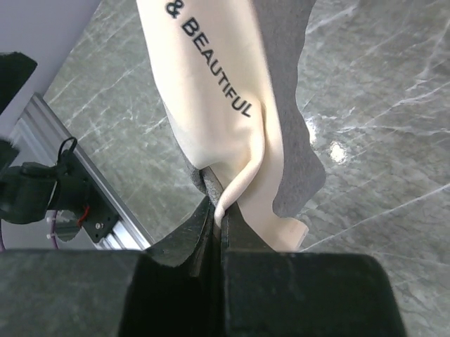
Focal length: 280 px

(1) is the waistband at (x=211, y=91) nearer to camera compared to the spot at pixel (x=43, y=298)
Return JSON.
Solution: {"estimate": false}
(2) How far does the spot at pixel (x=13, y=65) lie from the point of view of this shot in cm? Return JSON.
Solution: {"estimate_cm": 18.9}
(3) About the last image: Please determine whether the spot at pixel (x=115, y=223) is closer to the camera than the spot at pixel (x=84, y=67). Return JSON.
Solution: {"estimate": true}
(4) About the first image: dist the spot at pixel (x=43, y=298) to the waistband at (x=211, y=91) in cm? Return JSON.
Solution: {"estimate_cm": 9.9}
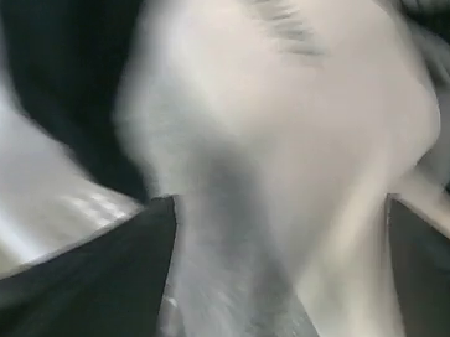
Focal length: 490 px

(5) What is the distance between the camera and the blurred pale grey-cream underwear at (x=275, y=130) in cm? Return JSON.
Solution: {"estimate_cm": 17.3}
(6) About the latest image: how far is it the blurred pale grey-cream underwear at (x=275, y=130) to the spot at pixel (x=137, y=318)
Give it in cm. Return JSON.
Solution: {"estimate_cm": 8.4}
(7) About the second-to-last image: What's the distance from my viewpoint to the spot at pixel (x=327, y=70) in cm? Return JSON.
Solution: {"estimate_cm": 36.8}
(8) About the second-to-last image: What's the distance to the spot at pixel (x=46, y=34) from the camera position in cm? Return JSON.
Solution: {"estimate_cm": 56.8}
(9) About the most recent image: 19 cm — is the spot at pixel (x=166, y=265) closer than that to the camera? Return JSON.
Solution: {"estimate": true}
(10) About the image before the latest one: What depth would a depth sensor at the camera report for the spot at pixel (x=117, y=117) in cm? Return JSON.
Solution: {"estimate_cm": 51.8}
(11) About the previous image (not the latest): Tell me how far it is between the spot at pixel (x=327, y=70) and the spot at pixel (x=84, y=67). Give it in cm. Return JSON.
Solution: {"estimate_cm": 49.2}
